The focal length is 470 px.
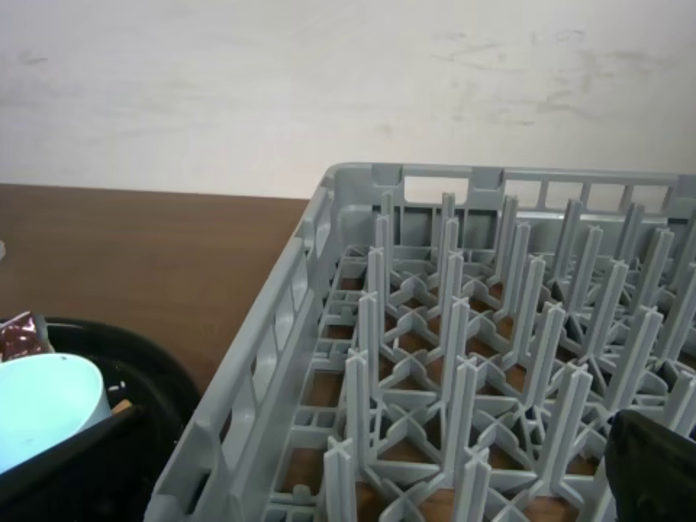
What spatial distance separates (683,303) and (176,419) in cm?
35.1

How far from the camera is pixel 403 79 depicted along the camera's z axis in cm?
55.1

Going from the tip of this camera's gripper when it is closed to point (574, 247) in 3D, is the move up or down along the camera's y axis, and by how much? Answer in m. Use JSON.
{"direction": "up", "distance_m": 0.048}

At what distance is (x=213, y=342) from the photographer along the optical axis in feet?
1.288

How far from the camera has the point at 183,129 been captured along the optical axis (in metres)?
0.633

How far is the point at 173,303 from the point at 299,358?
0.188 metres

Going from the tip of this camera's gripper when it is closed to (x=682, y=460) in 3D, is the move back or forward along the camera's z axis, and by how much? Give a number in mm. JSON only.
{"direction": "back", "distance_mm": 26}

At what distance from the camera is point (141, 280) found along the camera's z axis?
480 mm

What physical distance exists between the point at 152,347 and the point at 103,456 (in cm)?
29.1

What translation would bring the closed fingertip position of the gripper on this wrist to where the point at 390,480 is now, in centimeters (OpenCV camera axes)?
(1.8, 8.8, 16.7)

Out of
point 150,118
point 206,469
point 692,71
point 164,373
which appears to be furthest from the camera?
point 150,118

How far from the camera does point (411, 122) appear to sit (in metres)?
0.573

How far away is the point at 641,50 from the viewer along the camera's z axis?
488 millimetres

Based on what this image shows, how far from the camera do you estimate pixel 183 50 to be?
1.912ft

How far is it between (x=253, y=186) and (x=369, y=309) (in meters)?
0.425

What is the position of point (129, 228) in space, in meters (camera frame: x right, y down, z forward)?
(-0.261, -0.039, 0.583)

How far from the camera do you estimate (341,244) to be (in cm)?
45.6

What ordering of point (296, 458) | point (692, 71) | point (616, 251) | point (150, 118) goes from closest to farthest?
point (296, 458)
point (616, 251)
point (692, 71)
point (150, 118)

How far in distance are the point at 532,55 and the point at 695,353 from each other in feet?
1.156

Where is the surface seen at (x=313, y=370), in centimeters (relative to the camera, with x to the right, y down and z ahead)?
(-2.4, 7.9, 34.1)

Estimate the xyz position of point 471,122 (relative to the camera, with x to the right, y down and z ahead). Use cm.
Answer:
(15.1, -16.8, 56.0)

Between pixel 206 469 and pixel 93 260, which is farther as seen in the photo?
pixel 93 260

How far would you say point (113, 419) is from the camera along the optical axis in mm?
86

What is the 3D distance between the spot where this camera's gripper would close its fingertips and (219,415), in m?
0.119

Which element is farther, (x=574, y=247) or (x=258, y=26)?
(x=258, y=26)

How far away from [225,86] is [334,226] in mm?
288

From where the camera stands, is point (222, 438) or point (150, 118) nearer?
point (222, 438)
